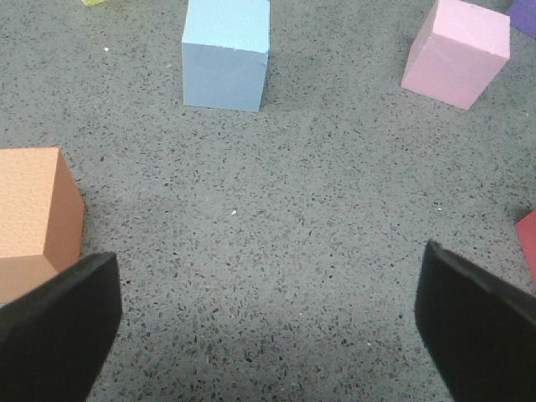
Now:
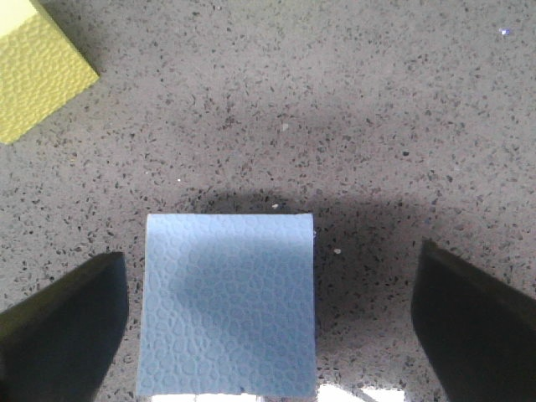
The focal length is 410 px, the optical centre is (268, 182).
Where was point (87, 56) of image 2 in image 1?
out of view
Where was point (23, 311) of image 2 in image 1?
on the gripper
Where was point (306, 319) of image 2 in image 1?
[265, 29]
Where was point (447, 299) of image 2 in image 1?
on the gripper
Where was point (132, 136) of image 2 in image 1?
[163, 13]
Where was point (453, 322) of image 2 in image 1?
on the gripper
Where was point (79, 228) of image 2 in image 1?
[127, 45]
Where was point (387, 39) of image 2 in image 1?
out of view
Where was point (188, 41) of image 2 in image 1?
out of view
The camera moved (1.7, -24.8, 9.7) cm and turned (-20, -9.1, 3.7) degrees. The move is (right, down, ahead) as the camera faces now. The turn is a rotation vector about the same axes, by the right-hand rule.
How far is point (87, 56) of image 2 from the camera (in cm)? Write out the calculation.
Same point in image 1: out of view, so can't triangulate
Depth ≈ 22.8 cm
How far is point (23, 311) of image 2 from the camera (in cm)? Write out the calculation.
Same point in image 1: it moves with the camera, so can't triangulate
Depth ≈ 6.9 cm
